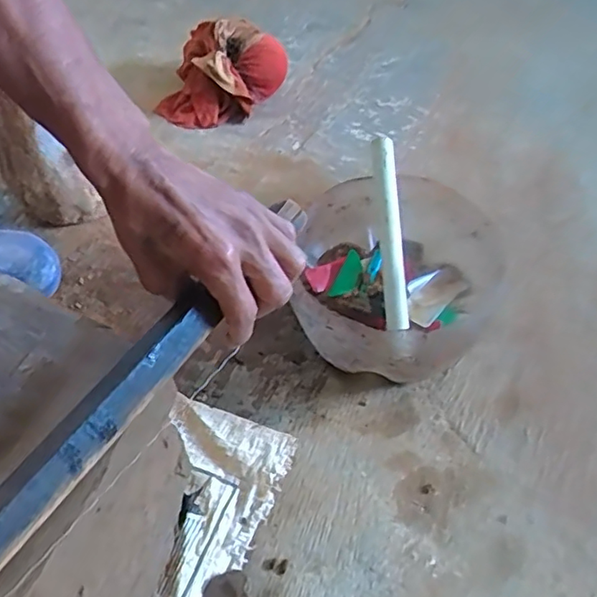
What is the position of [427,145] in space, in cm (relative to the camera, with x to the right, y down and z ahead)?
(21.6, -25.7, 94.6)

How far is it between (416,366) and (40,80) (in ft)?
1.421

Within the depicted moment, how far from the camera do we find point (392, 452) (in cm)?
61.9

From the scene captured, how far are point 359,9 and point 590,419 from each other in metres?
1.062

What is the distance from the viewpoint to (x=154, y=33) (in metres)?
1.221

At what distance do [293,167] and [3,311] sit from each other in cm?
57.8

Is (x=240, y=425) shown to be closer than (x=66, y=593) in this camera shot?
No

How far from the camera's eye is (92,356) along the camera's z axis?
42.8cm

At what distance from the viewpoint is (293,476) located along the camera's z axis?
0.611 metres

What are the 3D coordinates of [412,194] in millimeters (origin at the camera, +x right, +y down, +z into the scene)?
(150, -138, 745)

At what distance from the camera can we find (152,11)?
1.340 metres

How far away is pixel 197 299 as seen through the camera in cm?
36.7

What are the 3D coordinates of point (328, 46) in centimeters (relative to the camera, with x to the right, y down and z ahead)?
(6.5, -53.3, 119.8)

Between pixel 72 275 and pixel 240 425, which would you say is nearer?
pixel 240 425

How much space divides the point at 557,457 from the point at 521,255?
0.888ft

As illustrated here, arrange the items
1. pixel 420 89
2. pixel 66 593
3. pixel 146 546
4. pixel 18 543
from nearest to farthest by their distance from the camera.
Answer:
1. pixel 18 543
2. pixel 66 593
3. pixel 146 546
4. pixel 420 89

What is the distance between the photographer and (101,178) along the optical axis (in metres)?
0.349

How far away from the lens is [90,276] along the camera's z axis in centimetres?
78.6

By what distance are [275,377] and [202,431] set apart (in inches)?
4.28

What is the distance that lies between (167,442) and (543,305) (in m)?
0.504

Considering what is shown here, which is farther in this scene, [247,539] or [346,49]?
[346,49]

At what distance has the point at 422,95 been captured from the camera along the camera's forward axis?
108.3cm

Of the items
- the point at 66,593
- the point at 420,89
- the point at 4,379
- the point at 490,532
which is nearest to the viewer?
the point at 66,593
